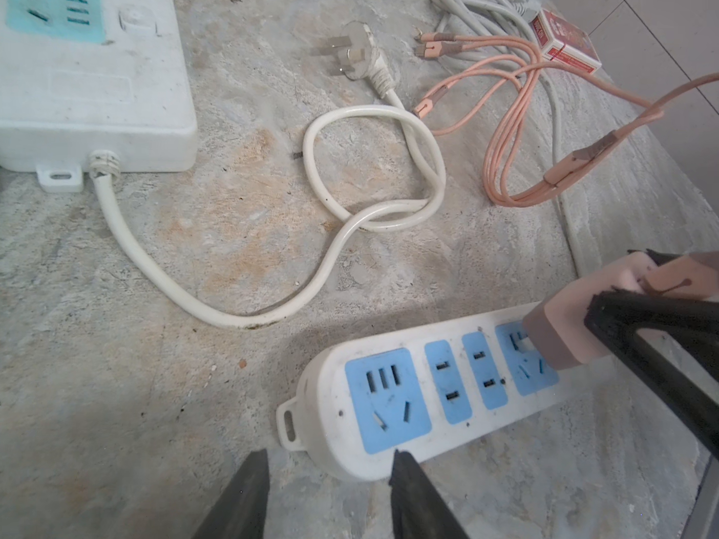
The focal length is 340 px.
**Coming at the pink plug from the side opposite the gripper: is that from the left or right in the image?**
right

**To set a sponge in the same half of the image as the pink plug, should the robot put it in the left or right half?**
right

